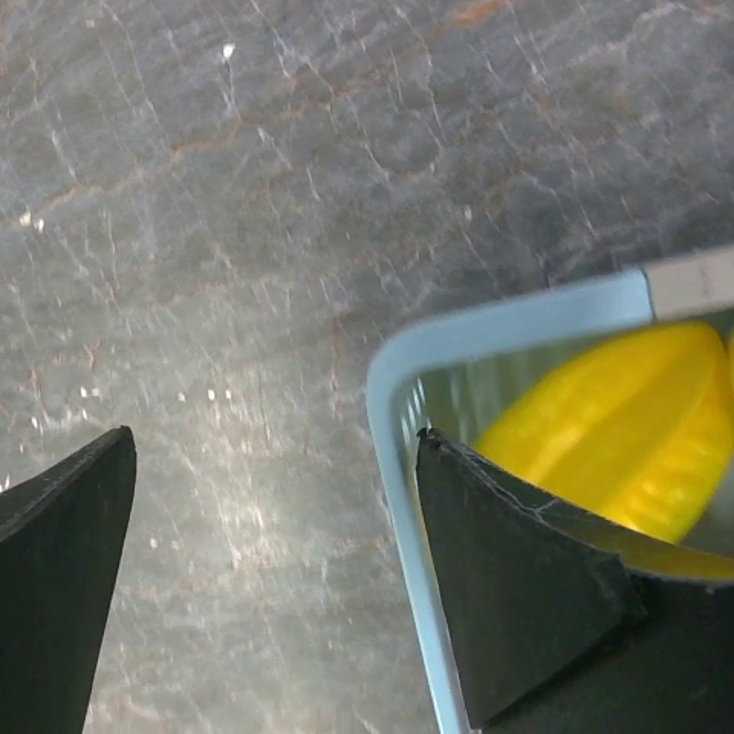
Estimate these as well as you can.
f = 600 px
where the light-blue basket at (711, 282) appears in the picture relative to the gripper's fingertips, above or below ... above
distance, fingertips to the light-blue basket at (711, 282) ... 10 cm
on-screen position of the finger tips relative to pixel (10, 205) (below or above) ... below
